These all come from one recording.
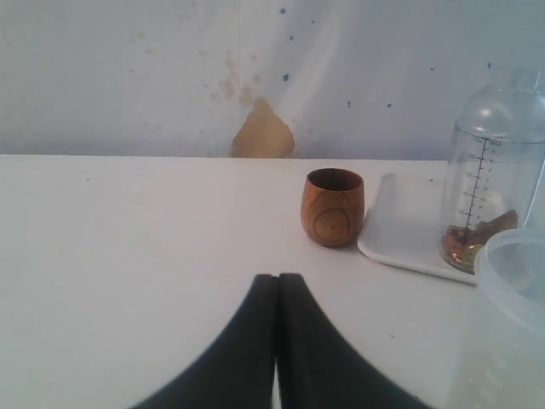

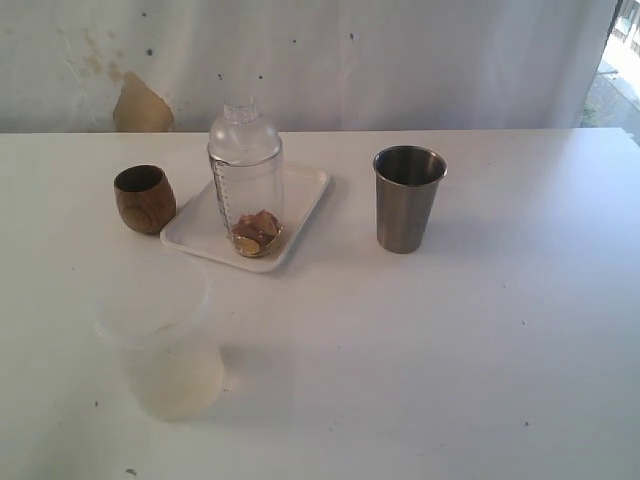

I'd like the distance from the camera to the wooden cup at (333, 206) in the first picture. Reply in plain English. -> The depth at the wooden cup at (333, 206) in the first picture is 15.7 in.
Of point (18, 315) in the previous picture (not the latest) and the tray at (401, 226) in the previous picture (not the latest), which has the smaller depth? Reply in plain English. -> Of point (18, 315) in the previous picture (not the latest) and the tray at (401, 226) in the previous picture (not the latest), the camera is closer to point (18, 315) in the previous picture (not the latest).
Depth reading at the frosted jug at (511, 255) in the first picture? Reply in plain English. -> Measured from the camera, the frosted jug at (511, 255) in the first picture is 9.4 in away.
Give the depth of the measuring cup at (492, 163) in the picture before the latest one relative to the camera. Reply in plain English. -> From the lens, the measuring cup at (492, 163) in the picture before the latest one is about 13.3 in away.
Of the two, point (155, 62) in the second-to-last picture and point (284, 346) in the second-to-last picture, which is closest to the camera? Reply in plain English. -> Of the two, point (155, 62) in the second-to-last picture and point (284, 346) in the second-to-last picture, the one nearest the camera is point (284, 346) in the second-to-last picture.
